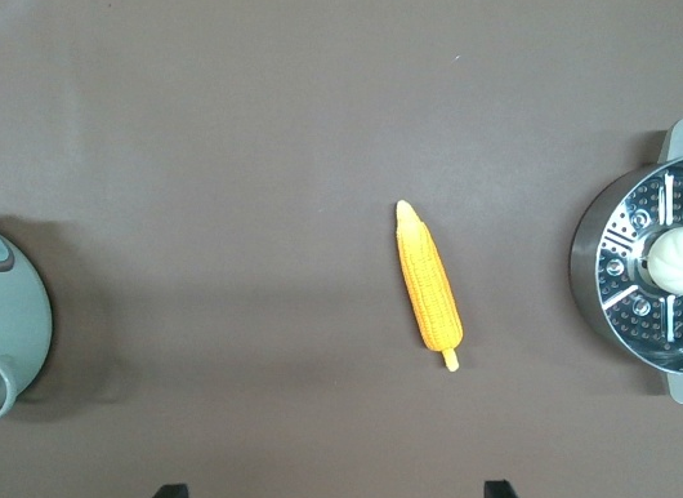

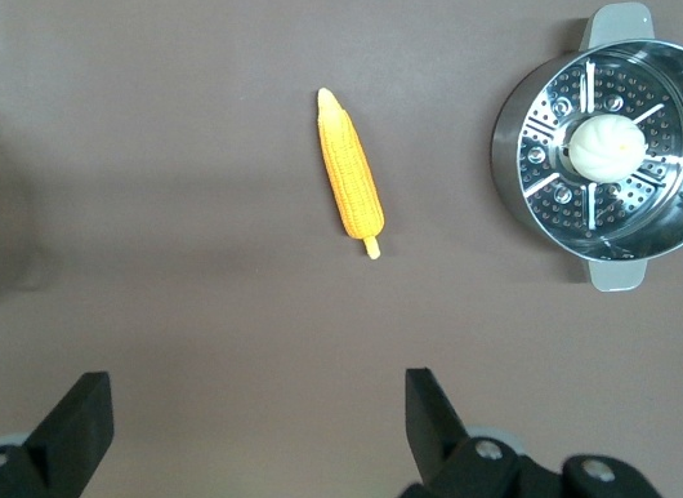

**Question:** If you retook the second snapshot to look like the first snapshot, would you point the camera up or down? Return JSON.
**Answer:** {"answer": "up"}

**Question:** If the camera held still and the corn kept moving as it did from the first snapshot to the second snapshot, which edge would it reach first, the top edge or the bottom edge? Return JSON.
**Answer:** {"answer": "the top edge"}

